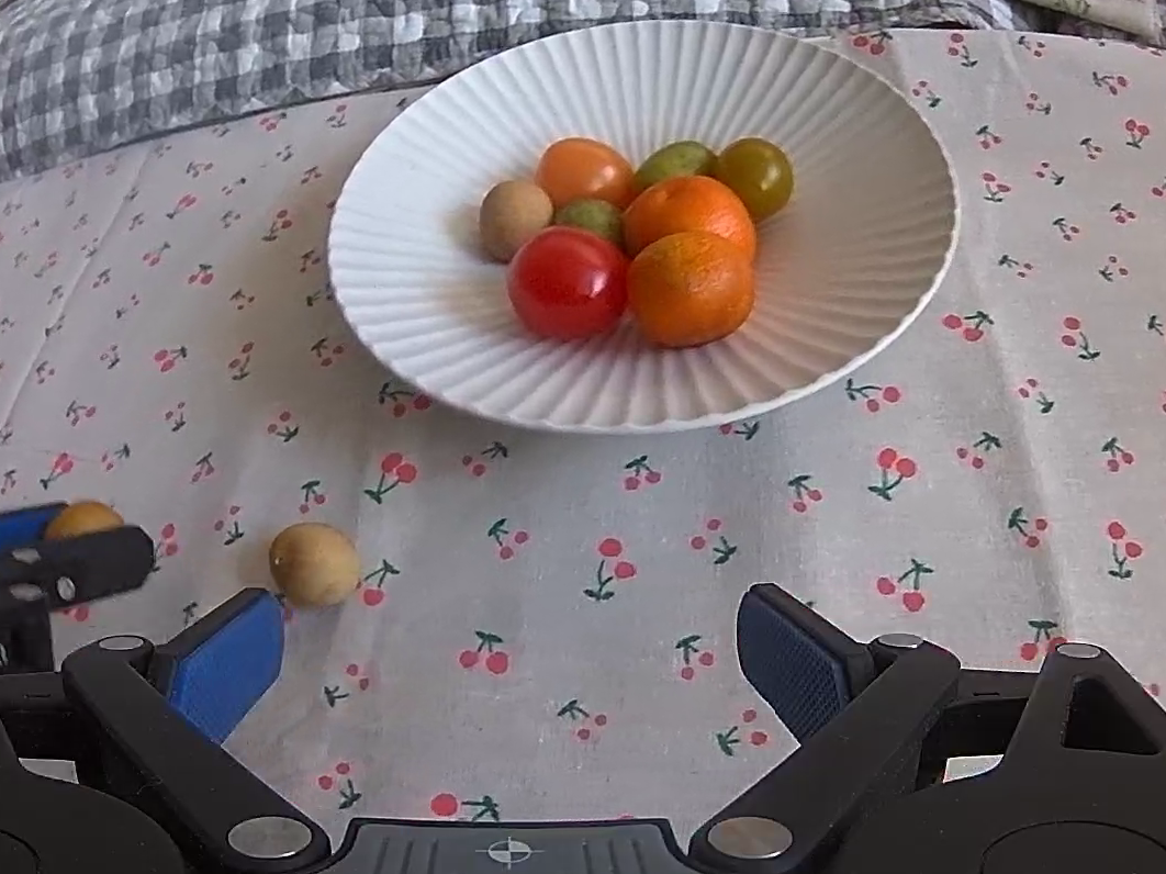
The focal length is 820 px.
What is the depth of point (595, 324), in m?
0.245
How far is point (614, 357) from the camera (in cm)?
24.7
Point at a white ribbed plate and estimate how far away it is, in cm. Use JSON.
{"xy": [849, 264], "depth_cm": 24.4}
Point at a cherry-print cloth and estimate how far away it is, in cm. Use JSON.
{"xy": [1123, 437], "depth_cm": 20.9}
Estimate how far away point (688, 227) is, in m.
0.249
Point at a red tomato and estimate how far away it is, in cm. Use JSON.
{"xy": [568, 279], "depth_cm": 24.2}
